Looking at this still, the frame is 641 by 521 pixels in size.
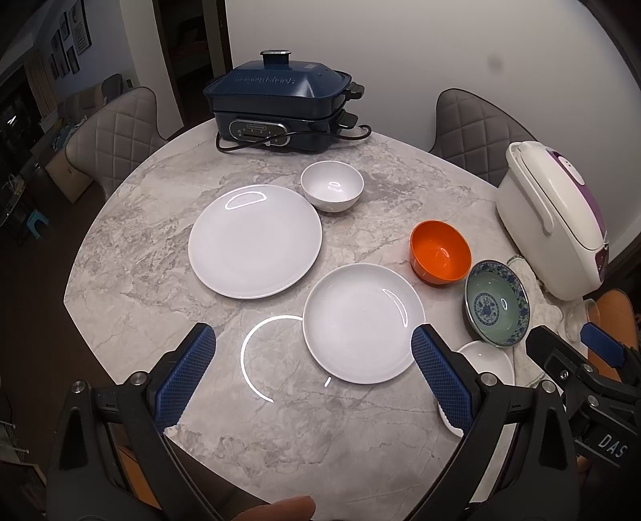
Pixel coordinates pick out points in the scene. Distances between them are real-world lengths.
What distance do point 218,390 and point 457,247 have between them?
431 mm

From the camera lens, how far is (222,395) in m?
0.281

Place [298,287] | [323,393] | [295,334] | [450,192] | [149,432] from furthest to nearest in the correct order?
1. [450,192]
2. [298,287]
3. [295,334]
4. [323,393]
5. [149,432]

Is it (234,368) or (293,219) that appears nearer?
(234,368)

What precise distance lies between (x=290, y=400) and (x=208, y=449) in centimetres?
14.3

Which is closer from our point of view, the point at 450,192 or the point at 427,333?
the point at 427,333

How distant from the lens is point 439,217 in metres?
0.447

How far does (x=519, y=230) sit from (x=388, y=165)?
32.6 cm

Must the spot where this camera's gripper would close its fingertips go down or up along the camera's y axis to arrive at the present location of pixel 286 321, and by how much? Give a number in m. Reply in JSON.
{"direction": "down", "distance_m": 0.056}

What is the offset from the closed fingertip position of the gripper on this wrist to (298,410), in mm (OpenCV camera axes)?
(-18, 164, 146)

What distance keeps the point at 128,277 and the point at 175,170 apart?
28.9 cm

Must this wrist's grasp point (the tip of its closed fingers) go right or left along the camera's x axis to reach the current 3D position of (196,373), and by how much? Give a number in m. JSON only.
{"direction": "left", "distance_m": 0.049}

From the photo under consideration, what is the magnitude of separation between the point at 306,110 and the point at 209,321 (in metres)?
0.418

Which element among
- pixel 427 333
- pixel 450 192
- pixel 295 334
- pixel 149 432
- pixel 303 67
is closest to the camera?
pixel 149 432

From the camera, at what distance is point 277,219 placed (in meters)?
0.428

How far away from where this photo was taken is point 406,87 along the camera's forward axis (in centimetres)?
73.2

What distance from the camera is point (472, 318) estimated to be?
11.64 inches

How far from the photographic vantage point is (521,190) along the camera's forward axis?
1.085 ft

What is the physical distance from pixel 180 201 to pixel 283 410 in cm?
43.4

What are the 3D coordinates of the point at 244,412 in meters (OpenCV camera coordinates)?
(-0.091, 0.205, 0.272)

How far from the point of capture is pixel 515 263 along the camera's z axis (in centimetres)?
35.4

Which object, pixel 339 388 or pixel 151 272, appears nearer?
pixel 339 388

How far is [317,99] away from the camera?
40.2 cm

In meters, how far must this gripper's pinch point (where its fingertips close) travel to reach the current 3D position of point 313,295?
0.211

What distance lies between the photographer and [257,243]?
404 millimetres

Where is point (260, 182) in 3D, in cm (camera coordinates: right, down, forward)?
(-10.8, -15.1, 48.1)

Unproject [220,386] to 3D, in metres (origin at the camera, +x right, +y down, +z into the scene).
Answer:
(-0.127, 0.176, 0.288)
